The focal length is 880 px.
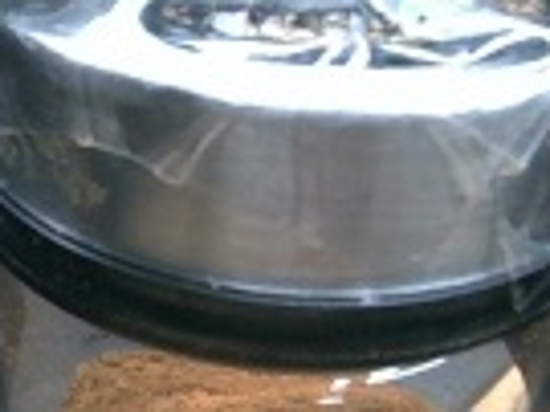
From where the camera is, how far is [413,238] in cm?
6.1

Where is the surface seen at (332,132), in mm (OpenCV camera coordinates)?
(3, -5, 57)

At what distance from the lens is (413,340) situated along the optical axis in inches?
2.59

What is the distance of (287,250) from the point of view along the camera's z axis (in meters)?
0.061

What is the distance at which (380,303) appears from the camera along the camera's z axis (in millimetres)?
63

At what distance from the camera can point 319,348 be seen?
64 millimetres

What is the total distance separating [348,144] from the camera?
5.7 cm

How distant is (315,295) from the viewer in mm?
62

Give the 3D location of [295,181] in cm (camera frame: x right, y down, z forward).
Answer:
(0.1, -0.2, 5.8)

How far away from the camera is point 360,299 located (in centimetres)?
6.3
